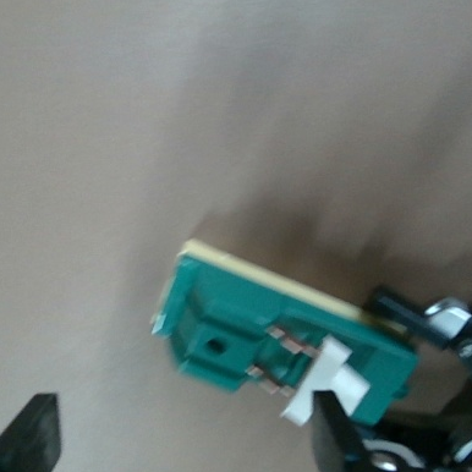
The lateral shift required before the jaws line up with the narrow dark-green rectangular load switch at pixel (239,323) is 2.3 centimeters to the right.
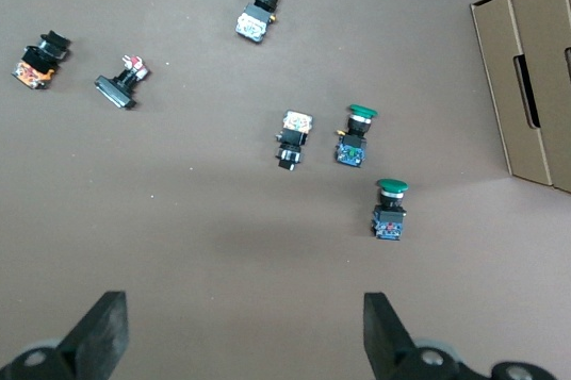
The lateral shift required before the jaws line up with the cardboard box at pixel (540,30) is 29.9 centimeters to the right.
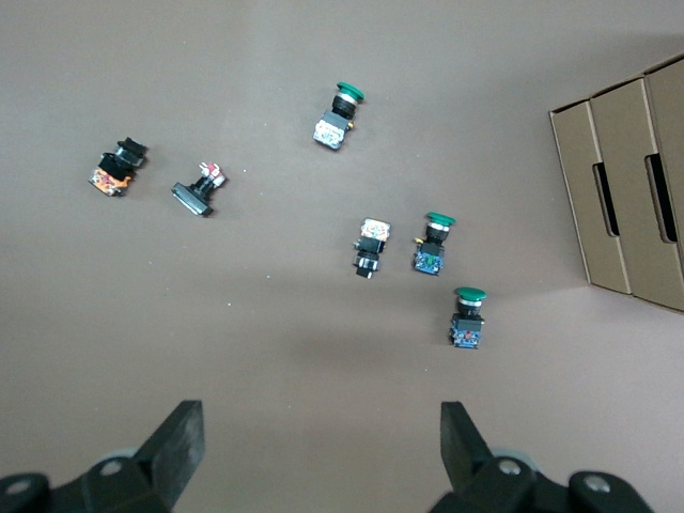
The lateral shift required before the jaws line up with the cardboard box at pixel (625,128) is 29.8 centimeters to the right.
